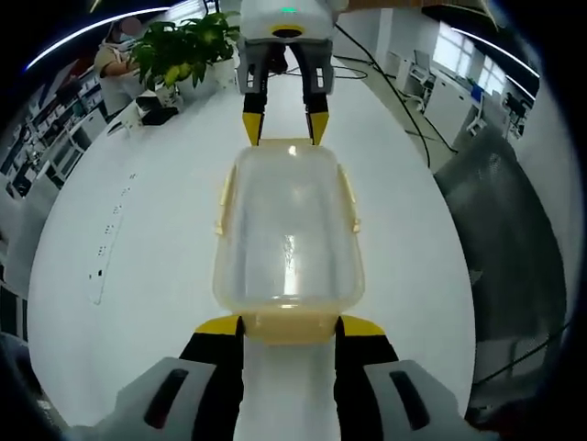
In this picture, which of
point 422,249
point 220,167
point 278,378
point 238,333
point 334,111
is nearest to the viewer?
point 238,333

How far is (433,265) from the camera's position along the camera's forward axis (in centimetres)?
20.8

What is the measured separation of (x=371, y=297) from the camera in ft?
0.635

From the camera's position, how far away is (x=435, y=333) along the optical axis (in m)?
0.163

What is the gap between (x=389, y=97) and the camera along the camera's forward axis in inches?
90.37

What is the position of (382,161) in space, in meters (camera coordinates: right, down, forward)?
(0.164, -0.118, 0.303)

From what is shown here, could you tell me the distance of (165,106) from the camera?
44.0 centimetres

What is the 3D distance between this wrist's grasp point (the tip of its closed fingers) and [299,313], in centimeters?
1.5

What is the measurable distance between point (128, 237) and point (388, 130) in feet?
1.811

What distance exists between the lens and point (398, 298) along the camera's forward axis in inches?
7.51

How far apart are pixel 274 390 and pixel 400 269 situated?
0.199 metres

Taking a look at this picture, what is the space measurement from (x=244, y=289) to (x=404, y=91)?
3925 mm

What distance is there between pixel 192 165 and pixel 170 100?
392mm

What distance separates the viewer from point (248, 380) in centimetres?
14.8

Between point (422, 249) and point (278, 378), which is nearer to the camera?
point (278, 378)

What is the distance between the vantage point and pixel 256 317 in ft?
0.364

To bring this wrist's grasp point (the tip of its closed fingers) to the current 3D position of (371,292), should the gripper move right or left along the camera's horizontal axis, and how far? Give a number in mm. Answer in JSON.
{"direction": "right", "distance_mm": 93}

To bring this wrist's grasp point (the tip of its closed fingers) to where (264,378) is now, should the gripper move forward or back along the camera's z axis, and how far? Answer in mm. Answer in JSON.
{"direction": "forward", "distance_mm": 26}

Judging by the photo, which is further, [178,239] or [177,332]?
[178,239]

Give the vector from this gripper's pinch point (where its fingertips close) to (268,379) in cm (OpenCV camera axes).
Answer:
(-2.0, 10.2, 2.6)

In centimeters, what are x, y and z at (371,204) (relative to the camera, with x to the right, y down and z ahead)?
(11.4, -3.3, 25.5)

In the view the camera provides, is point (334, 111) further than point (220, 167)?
Yes

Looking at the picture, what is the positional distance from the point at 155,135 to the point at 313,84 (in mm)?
442

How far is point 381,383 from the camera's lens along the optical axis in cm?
4.5

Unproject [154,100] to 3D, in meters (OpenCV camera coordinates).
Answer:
(-0.451, -0.421, 0.418)

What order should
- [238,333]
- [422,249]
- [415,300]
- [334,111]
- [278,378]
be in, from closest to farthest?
1. [238,333]
2. [278,378]
3. [415,300]
4. [422,249]
5. [334,111]

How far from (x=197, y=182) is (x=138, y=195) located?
5.13 inches
